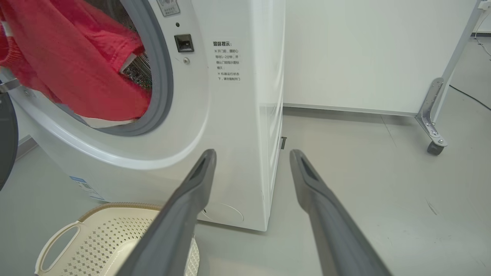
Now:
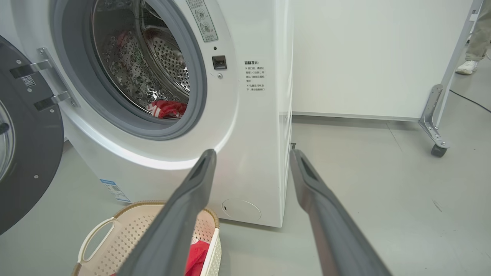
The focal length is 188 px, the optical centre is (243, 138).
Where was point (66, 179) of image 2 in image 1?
[40, 174]
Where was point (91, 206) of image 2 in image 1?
[64, 203]
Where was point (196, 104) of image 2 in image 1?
[161, 95]
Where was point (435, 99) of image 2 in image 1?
[435, 94]
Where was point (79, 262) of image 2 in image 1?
[36, 273]
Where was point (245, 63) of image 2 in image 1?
[214, 44]
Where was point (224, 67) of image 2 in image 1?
[191, 50]
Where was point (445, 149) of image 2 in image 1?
[442, 147]
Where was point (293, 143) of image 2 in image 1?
[283, 137]
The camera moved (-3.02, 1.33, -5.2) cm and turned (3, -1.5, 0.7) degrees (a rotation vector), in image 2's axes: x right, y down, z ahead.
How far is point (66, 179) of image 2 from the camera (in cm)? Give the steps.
Match in image 1: (40, 174)
Lens distortion: too large to triangulate
Estimated depth ≈ 77.6 cm
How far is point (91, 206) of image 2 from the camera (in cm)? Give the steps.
Match in image 1: (64, 203)
Lens distortion: too large to triangulate
Estimated depth ≈ 64.7 cm
